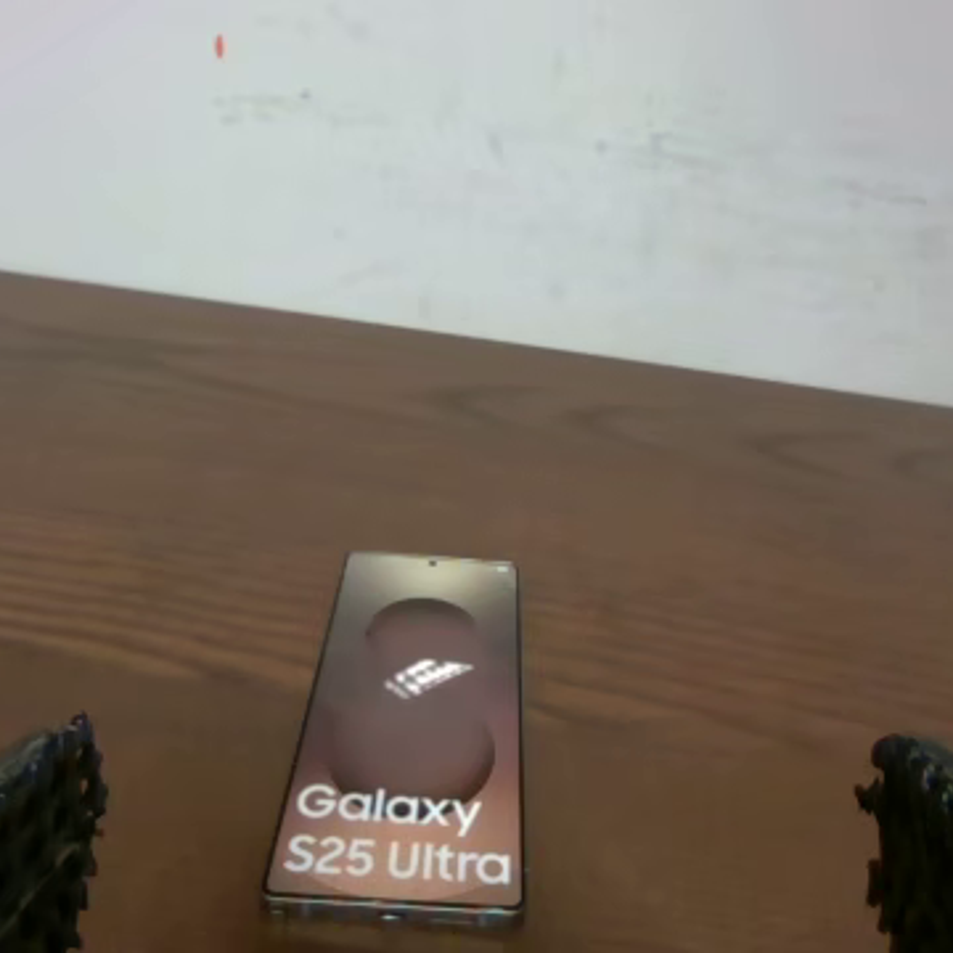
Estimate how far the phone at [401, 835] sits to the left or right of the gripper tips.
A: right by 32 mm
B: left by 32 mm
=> B
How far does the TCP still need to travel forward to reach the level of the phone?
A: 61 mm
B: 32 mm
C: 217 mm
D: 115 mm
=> D
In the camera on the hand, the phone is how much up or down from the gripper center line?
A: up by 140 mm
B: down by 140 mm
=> B
